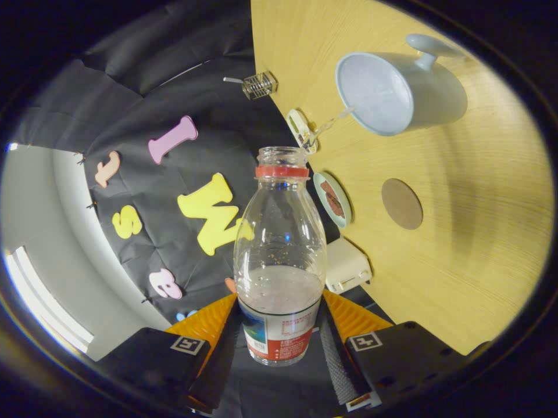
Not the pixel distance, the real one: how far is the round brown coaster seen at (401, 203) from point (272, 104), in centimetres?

69.7 centimetres

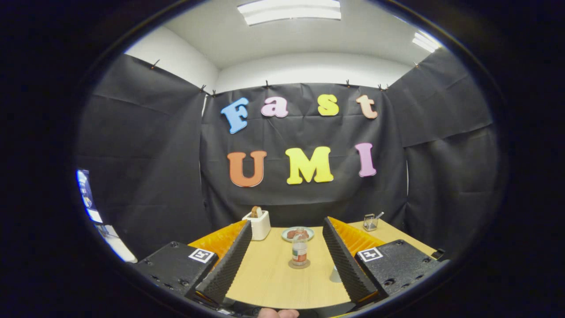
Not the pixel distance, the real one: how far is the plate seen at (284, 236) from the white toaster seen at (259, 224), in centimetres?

17.4 centimetres

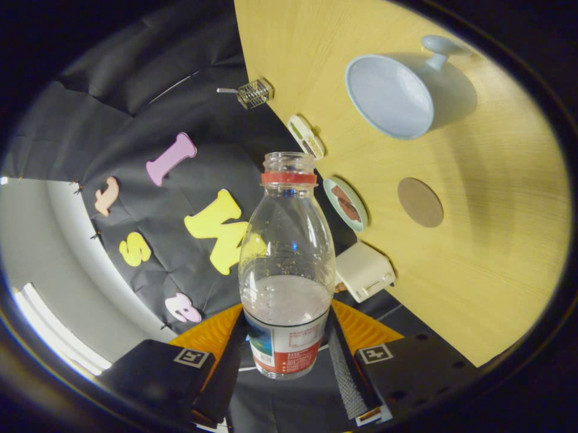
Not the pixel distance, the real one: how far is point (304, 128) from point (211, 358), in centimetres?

57.6 centimetres

